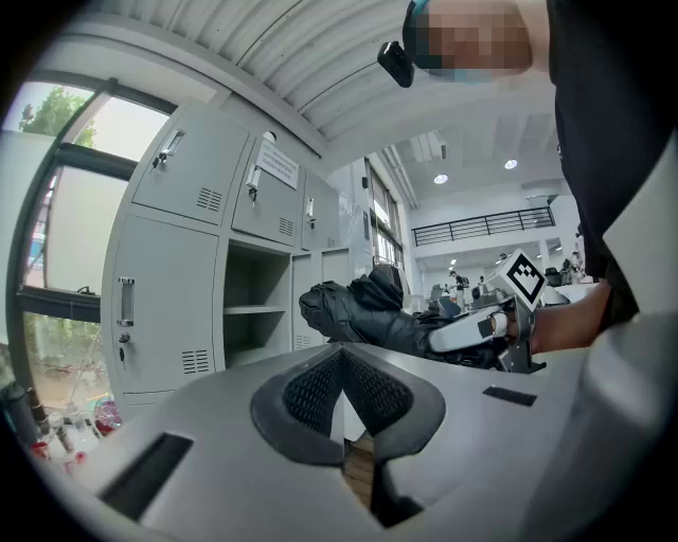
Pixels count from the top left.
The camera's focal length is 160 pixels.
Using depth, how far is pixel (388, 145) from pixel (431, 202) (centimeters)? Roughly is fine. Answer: 362 cm
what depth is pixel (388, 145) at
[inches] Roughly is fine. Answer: 50 in
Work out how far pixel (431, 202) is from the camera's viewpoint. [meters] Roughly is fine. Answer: 4.05 m
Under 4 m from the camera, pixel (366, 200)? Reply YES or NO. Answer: YES
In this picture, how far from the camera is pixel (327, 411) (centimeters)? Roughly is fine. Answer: 8 cm
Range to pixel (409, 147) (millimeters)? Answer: 2807 mm
